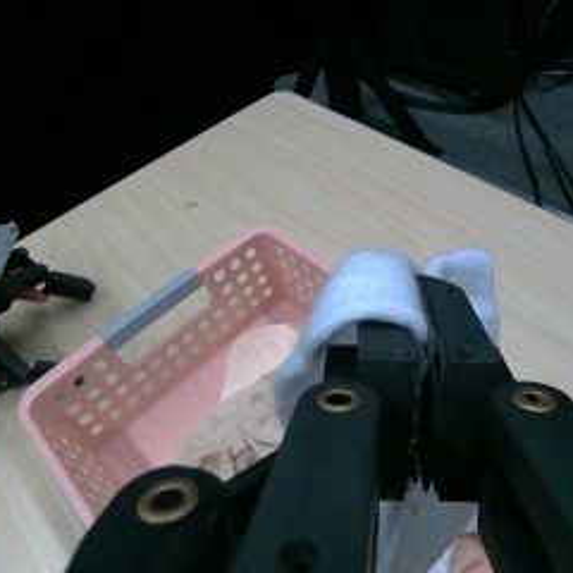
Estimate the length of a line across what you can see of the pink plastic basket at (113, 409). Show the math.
True size ≈ 20.9 cm
Edges: (49, 462), (319, 261)
Apparent size = √((319 - 49)² + (462 - 261)²) = 337 px
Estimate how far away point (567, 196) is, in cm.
141.4
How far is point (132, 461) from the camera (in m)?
0.378
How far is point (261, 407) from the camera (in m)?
0.370
